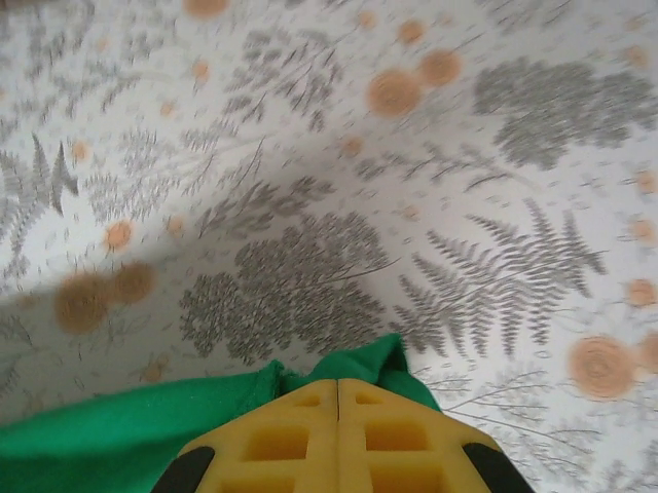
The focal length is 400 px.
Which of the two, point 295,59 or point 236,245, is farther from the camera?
point 295,59

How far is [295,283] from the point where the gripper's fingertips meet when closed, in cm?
19.4

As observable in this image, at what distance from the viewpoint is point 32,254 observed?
0.31m

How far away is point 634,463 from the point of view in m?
0.25

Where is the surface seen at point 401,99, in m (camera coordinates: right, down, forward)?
(0.053, -0.112, 0.304)

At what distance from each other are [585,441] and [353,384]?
0.24 metres

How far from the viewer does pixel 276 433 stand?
0.07 meters

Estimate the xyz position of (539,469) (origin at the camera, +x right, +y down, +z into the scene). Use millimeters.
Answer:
(131, 141, 250)

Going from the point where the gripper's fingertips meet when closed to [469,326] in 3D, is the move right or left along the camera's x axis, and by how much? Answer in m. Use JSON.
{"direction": "right", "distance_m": 0.091}

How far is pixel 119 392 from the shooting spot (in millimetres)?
282

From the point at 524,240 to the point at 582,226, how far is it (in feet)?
0.13

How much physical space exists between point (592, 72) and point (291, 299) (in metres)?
0.28

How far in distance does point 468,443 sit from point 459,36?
323 mm

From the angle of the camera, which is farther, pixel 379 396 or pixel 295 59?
pixel 295 59

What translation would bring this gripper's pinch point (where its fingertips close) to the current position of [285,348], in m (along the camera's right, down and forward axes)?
(-0.034, 0.035, 0.185)

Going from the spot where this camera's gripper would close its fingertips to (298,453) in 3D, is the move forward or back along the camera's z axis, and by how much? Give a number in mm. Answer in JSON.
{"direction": "back", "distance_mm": 21}

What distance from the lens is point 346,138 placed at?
0.991 ft

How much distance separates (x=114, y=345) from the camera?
289 mm

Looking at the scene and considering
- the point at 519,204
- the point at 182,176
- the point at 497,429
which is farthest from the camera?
the point at 182,176

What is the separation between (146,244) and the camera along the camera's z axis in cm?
30.1

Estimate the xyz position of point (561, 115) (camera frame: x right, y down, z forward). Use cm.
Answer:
(16.8, -9.6, 29.0)

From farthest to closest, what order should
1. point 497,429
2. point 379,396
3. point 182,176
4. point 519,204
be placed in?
point 182,176 > point 519,204 > point 497,429 > point 379,396

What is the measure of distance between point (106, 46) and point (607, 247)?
0.42m

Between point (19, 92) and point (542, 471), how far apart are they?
489 millimetres

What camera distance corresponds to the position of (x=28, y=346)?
11.59 inches

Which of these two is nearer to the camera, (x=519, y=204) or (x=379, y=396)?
(x=379, y=396)

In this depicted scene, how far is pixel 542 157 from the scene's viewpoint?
28.6 centimetres
